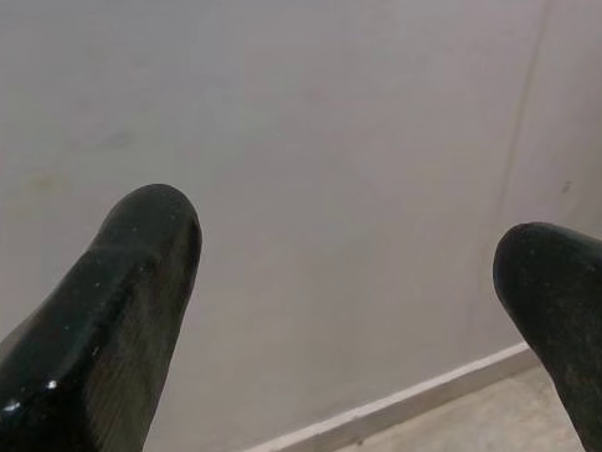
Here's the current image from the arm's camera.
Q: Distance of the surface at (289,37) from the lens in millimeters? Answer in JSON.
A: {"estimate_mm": 462}
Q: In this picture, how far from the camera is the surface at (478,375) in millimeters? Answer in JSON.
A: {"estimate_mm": 978}
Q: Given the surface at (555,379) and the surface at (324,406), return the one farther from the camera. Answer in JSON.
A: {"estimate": "surface at (324,406)"}
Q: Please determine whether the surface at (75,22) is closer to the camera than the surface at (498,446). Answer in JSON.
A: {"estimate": true}
